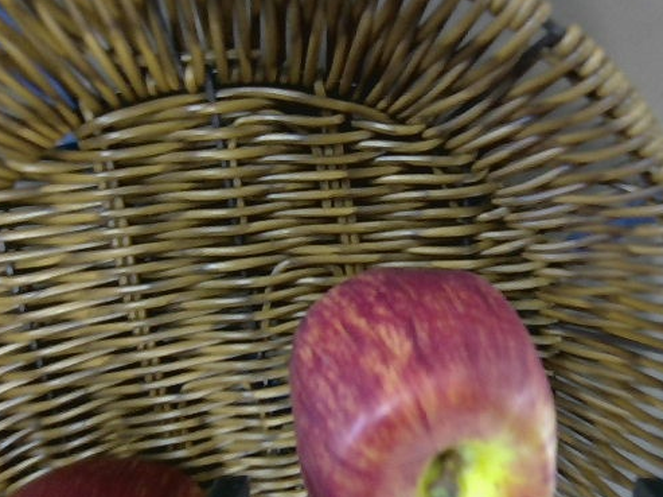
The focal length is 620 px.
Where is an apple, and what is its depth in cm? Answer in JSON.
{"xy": [418, 416], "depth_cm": 12.5}
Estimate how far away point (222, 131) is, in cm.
16.5
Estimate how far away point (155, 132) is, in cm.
16.2
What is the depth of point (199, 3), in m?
0.138
